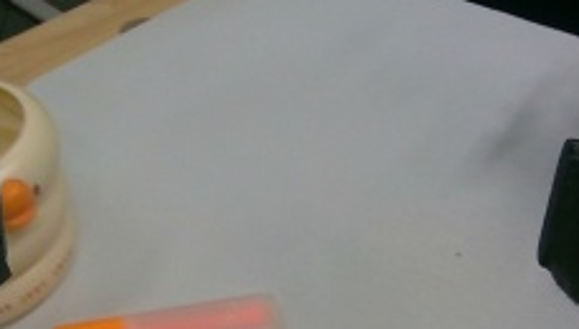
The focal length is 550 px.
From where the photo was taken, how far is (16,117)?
263 mm

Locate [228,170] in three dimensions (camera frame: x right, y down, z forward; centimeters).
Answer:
(-4.3, 0.4, 37.8)

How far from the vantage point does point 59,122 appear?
15.34 inches

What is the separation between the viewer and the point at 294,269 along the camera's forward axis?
327mm

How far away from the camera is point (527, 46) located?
55.6cm

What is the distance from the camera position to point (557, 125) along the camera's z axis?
0.467m

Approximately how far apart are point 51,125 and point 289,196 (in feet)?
0.546

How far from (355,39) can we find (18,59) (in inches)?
12.37

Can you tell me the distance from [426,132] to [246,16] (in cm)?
21.4

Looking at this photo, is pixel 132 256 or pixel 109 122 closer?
pixel 132 256

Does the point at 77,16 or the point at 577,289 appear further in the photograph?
the point at 77,16

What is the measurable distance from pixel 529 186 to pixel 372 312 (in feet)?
0.550

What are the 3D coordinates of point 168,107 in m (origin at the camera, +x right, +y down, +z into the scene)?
(-0.095, -0.044, 0.419)

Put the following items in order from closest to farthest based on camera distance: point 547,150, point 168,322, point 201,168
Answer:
point 168,322
point 201,168
point 547,150

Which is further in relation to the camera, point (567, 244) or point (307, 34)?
point (307, 34)

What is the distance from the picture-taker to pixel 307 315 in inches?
12.08

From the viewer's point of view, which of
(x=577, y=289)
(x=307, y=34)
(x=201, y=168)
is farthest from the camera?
(x=307, y=34)

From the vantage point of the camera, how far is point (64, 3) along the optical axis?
1.669m

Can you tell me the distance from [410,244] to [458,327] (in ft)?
0.188

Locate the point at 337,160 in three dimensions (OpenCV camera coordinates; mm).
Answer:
(33, -3, 400)

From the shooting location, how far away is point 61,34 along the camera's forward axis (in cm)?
51.0

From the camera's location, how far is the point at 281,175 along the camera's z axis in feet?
1.250

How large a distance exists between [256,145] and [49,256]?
0.174m
